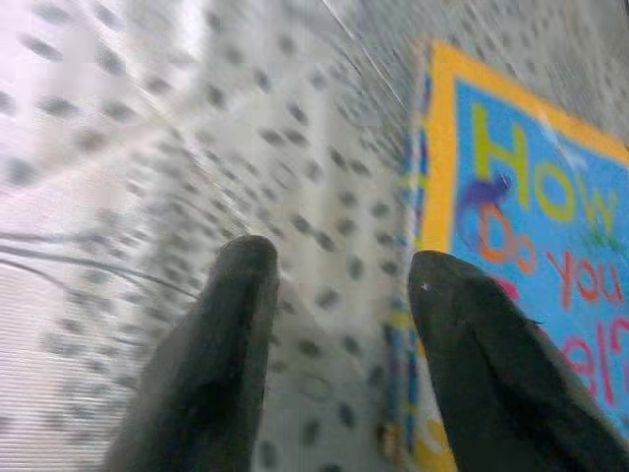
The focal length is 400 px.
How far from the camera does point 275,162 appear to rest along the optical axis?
13.4 cm

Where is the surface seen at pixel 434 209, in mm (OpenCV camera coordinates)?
(44, -10, 152)

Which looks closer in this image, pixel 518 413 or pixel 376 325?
pixel 518 413

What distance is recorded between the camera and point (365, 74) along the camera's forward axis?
0.159 m

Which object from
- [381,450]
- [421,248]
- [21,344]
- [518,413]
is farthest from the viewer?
[421,248]

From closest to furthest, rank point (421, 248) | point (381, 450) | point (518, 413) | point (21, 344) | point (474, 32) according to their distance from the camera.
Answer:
1. point (518, 413)
2. point (21, 344)
3. point (381, 450)
4. point (421, 248)
5. point (474, 32)

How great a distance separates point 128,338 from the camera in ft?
0.339

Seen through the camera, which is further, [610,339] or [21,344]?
[610,339]

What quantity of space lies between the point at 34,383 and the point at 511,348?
10.3 cm

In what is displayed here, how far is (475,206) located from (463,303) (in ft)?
0.309

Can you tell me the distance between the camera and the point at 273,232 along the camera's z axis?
0.127 metres

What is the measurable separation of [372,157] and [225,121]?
55 millimetres

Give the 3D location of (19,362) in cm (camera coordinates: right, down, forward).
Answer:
(-7.0, 2.9, 9.4)

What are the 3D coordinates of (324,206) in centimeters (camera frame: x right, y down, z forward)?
(0.2, -1.0, 13.7)

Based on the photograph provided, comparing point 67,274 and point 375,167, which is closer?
point 67,274

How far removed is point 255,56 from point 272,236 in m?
0.066

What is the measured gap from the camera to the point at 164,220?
0.115m

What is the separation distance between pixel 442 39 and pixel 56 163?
16.4 centimetres

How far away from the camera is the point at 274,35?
14.7 centimetres

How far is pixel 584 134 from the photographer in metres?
0.208

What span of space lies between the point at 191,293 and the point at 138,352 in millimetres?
20

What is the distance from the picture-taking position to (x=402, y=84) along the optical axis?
0.165 meters

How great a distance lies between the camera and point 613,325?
0.565 ft
